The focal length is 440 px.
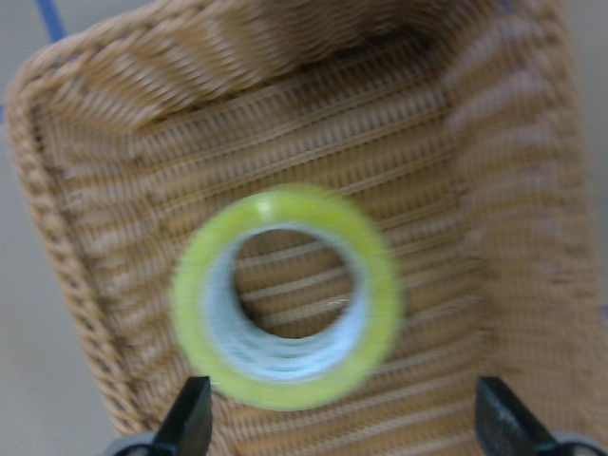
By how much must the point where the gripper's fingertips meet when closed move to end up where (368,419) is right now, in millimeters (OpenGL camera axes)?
(29, -70, -135)

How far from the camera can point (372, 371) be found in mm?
288

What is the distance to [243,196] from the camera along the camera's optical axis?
0.268 metres

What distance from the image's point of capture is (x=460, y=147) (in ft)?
0.845

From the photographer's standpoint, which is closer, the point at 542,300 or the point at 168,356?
the point at 542,300

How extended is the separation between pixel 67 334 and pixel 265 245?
6.27 inches

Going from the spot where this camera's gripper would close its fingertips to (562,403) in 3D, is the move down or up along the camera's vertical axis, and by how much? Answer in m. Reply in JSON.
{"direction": "down", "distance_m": 0.035}

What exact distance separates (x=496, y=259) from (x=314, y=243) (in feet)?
0.351

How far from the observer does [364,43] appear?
25.1 cm

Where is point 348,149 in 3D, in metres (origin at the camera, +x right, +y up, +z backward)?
(0.025, 0.048, -0.262)

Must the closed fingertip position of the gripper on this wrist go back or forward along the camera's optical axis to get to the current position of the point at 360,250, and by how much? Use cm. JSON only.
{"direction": "forward", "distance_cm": 7.0}

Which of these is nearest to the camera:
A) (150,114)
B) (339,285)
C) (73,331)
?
(150,114)

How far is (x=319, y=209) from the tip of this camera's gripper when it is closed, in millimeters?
96

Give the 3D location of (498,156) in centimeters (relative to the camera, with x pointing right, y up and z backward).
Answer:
(10.0, 3.8, -22.9)

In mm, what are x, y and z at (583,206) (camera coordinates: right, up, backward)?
(122, 10, -193)

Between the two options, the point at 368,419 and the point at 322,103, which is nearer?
the point at 322,103

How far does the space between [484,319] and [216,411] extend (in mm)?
185

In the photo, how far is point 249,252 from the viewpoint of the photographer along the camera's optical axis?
0.276m

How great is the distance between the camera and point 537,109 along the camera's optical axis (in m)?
0.197

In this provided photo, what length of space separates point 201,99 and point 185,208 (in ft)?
0.216

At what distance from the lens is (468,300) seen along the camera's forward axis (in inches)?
10.91

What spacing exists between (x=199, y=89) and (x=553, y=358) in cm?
24.0

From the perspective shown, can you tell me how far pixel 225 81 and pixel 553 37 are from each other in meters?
0.159

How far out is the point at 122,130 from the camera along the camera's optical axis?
0.254m

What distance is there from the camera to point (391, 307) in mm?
235

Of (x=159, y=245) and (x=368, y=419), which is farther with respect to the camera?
(x=368, y=419)

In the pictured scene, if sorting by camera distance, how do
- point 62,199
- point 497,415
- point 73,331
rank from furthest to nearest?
point 73,331 → point 62,199 → point 497,415
